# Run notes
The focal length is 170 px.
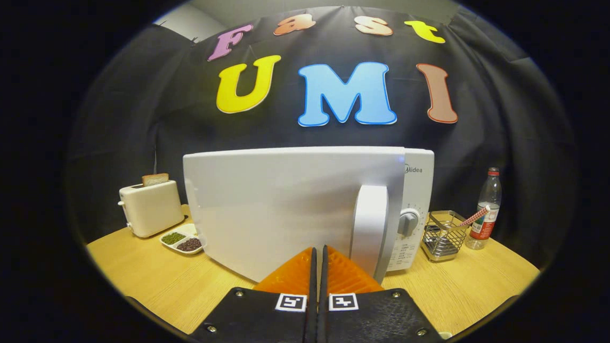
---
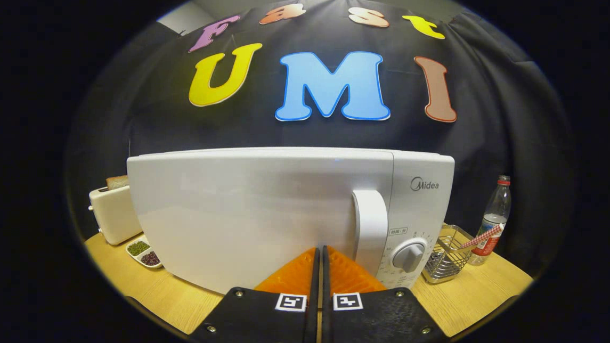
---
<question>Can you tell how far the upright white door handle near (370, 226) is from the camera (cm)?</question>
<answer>10.8 centimetres</answer>
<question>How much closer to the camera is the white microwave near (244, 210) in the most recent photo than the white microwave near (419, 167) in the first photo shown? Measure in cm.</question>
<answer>6.1 centimetres</answer>
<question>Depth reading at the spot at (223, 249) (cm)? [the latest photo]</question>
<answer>14.5 centimetres</answer>
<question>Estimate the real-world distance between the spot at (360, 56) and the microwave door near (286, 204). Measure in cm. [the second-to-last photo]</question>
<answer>69.5 centimetres</answer>
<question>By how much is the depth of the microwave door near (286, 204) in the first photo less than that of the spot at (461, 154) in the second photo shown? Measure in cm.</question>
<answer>25.4 centimetres</answer>
